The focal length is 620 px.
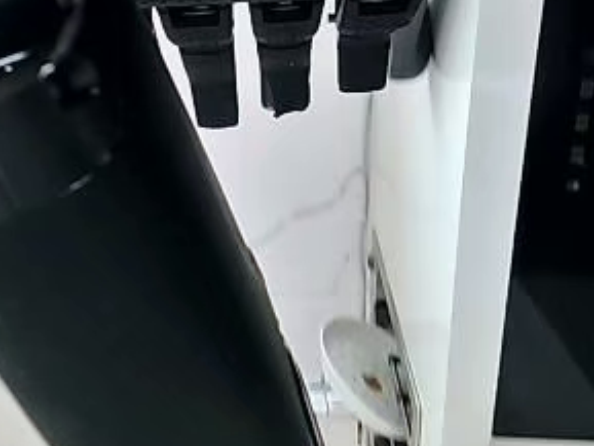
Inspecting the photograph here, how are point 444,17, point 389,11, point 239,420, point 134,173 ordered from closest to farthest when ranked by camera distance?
point 134,173 < point 239,420 < point 389,11 < point 444,17

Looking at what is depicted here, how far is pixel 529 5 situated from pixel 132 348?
0.410 meters

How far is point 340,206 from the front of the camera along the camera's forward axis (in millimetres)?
984

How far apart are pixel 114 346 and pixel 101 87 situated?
0.032 m

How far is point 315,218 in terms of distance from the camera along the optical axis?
3.266ft

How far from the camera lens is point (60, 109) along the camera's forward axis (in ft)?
0.195

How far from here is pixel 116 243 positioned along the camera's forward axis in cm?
6.9

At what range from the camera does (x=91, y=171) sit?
0.064 metres

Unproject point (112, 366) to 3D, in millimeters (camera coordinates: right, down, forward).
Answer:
(-23, 18, 77)

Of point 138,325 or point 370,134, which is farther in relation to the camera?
point 370,134

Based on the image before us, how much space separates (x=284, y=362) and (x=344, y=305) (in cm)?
97.3

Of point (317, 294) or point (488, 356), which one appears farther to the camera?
point (317, 294)

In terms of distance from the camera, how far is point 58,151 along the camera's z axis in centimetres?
6.1

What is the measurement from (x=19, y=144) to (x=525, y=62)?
0.424 meters

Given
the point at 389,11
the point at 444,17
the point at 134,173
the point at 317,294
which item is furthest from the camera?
the point at 317,294

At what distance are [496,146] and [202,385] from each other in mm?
407

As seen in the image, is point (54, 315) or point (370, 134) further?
point (370, 134)

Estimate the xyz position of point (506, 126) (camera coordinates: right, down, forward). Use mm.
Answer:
(142, -68, 450)

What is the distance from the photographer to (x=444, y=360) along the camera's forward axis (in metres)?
0.527

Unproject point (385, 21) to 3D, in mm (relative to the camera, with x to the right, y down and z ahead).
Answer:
(20, -47, 144)

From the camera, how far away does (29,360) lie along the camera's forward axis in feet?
0.246

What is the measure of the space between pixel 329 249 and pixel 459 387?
492 millimetres

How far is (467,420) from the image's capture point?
555mm
